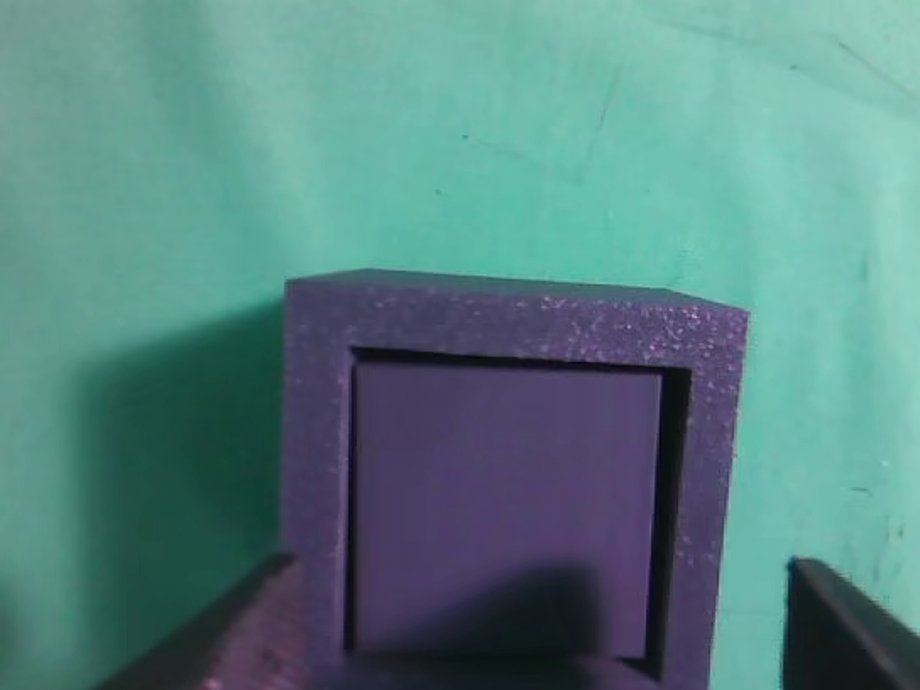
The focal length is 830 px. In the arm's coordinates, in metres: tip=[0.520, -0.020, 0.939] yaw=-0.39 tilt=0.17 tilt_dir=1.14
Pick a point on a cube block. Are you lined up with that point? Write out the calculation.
Cube block: at (501, 508)
Where the gripper would land: (532, 467)
Offset right in the picture ≈ -0.005 m
Offset up in the picture ≈ -0.008 m
Picture right, in the arm's axes = (cos(yaw), sin(yaw)) = (cos(-0.39), sin(-0.39)) = (0.925, -0.380)
Picture up, in the arm's axes = (-sin(yaw), cos(yaw)) = (0.380, 0.925)
Move = offset right · picture right + offset up · picture up = -0.005 · (0.925, -0.380) + (-0.008) · (0.380, 0.925) = (-0.008, -0.006) m
New position = tip + move = (0.520, -0.020) + (-0.008, -0.006) = (0.512, -0.026) m
Distance to move = √((-0.008)² + (-0.006)²) = 0.010 m
Lined up (within 0.02 m)? 0.010 < 0.02, so yes
